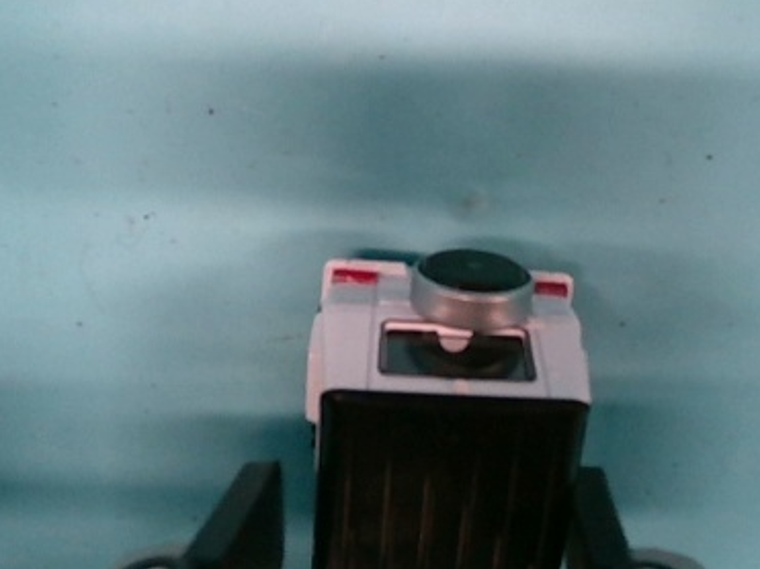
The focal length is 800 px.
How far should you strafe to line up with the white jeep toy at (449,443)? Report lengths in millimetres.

Right 6mm.

